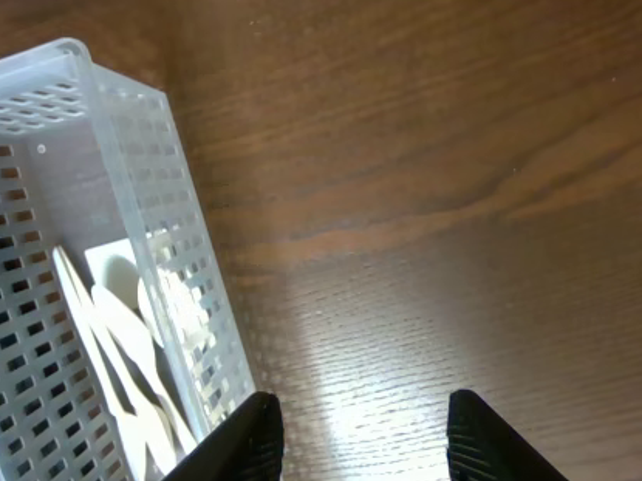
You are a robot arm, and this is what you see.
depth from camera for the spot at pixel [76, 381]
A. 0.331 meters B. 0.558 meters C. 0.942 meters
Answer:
A.
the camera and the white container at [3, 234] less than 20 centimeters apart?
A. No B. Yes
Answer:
A.
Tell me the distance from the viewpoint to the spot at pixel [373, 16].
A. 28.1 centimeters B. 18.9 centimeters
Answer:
A.
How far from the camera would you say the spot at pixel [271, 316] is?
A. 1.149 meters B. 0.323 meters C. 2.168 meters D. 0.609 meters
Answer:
B.
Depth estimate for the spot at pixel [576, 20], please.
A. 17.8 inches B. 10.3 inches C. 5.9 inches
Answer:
B.
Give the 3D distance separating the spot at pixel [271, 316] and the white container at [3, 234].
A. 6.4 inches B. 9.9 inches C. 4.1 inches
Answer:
A.
